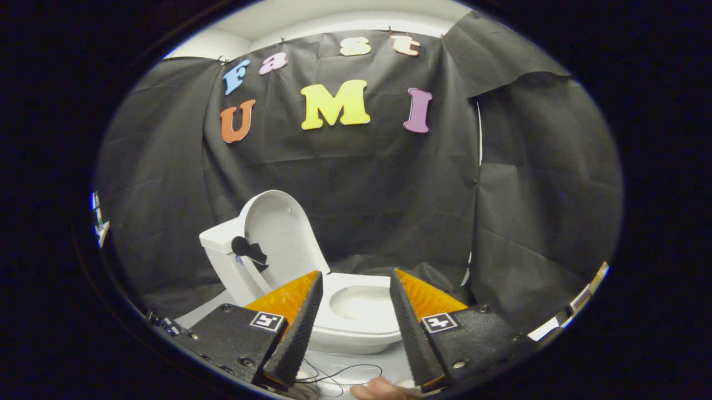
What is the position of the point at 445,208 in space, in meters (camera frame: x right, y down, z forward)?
(0.508, 0.043, 1.000)

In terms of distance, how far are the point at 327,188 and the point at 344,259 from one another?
621 millimetres

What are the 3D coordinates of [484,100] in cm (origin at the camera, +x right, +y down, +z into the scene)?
(64.8, -61.5, 60.3)

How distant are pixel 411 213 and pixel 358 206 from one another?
34.6 centimetres

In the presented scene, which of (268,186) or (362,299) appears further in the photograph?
(268,186)

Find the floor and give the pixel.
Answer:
(356, 364)

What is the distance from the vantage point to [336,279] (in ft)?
2.07

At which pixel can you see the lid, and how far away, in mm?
[281,233], 548 mm

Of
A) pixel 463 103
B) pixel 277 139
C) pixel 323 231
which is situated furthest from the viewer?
pixel 323 231

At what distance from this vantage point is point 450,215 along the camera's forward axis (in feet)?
3.25

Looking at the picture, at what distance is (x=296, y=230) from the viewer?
0.65 meters

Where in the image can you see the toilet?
[356,316]

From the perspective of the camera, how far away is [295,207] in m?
0.64

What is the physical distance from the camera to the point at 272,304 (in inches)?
3.40

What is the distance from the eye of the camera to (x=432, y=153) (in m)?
0.94

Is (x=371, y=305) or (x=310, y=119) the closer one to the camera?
(x=371, y=305)

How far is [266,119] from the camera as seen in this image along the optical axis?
86.9 cm

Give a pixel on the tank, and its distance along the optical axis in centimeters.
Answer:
[219, 244], 29.6 centimeters

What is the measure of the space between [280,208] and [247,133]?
2.494ft

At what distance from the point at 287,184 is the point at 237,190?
1.211ft

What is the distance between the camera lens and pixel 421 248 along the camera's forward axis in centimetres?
114.4
